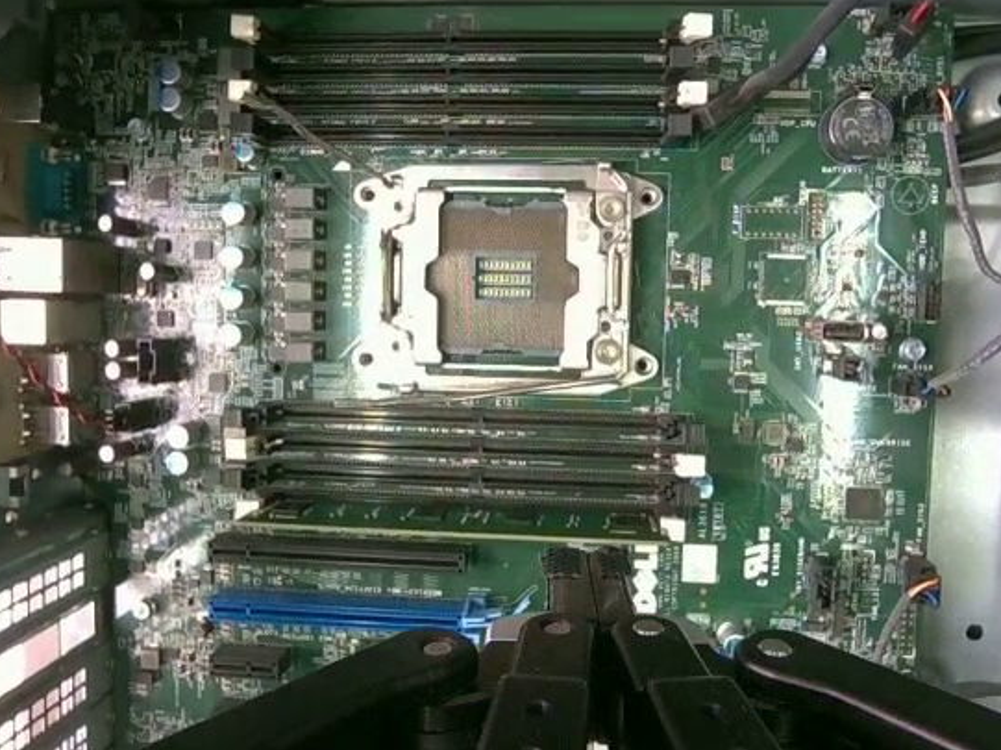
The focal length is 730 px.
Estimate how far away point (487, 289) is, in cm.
24.5
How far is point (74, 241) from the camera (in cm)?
23.4
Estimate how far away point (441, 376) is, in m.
0.249
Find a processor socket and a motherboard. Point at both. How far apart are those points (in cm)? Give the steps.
Processor socket: pixel (507, 260), depth ~ 24.4 cm
Motherboard: pixel (454, 315), depth ~ 24.6 cm
Difference in the image plane ~ 2.6 cm
Depth difference = 24.6 - 24.4 = 0.2 cm
Distance = sqrt(difference in the image plane**2 + depth difference**2) = sqrt(2.6**2 + 0.2**2) = 2.6 cm
